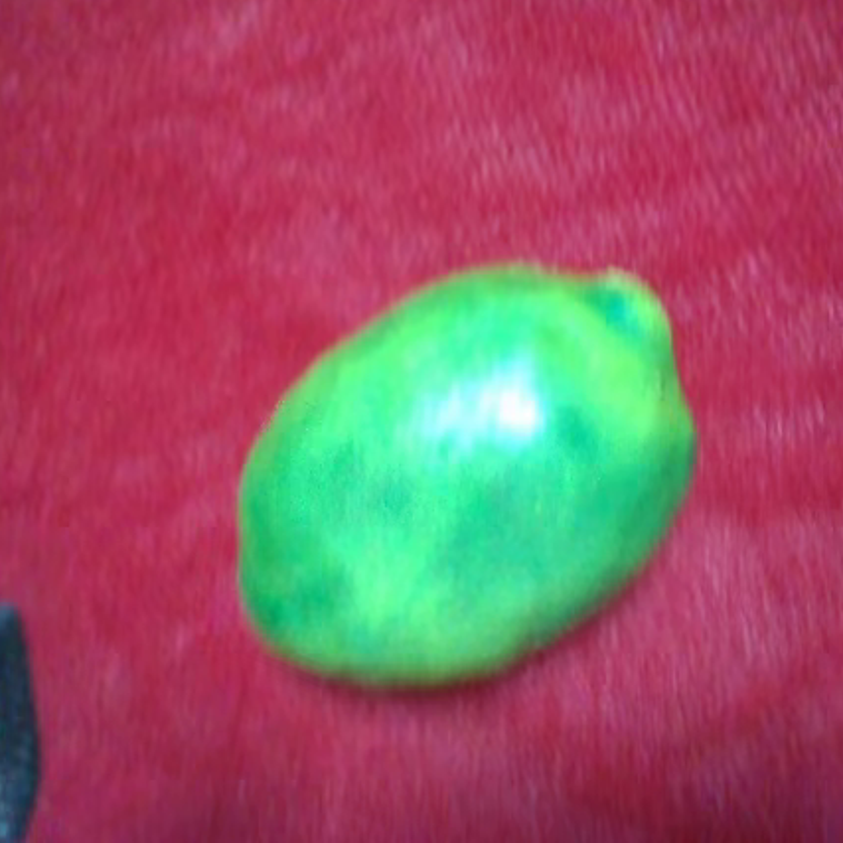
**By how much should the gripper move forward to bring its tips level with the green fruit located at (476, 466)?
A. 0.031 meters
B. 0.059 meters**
B

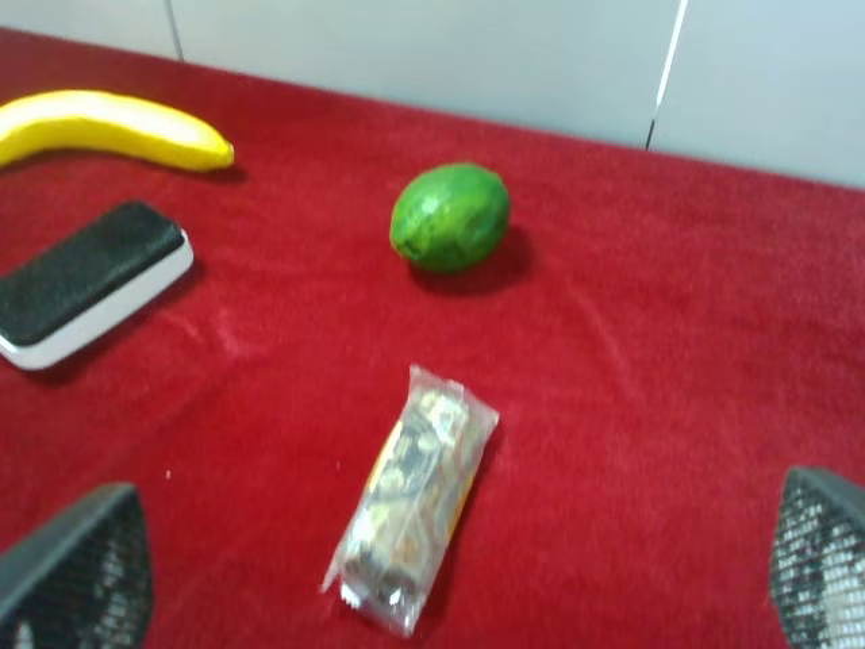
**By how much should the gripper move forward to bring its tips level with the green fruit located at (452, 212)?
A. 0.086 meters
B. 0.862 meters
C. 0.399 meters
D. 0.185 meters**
C

